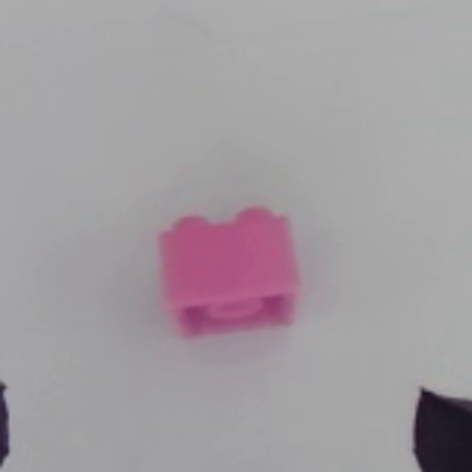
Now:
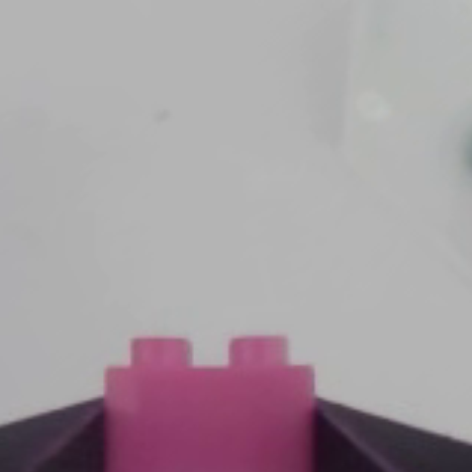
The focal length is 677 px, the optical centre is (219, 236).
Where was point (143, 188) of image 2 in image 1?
[328, 0]
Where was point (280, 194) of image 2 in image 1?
out of view
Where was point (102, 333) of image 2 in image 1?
[283, 164]
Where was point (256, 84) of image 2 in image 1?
out of view
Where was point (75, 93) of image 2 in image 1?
out of view
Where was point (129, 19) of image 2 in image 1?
out of view
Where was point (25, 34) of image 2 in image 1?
out of view
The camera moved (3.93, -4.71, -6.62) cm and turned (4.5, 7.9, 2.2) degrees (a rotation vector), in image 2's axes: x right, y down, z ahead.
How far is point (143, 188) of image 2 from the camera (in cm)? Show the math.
In image 1: (328, 0)
Lens distortion: too large to triangulate
Depth by eye ≈ 31.4 cm
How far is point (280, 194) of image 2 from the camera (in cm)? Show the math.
In image 1: out of view, so can't triangulate
Depth by eye ≈ 31.7 cm
